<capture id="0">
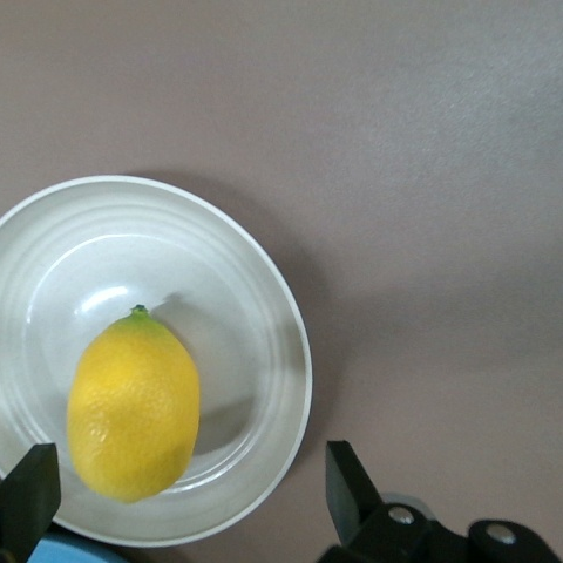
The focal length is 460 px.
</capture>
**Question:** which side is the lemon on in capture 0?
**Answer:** left

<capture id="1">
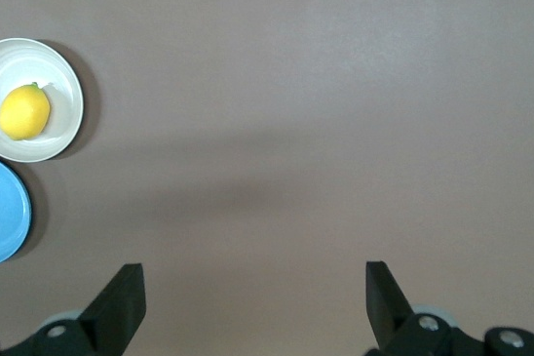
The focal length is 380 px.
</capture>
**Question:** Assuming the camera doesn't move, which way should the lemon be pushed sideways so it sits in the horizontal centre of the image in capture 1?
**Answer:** right

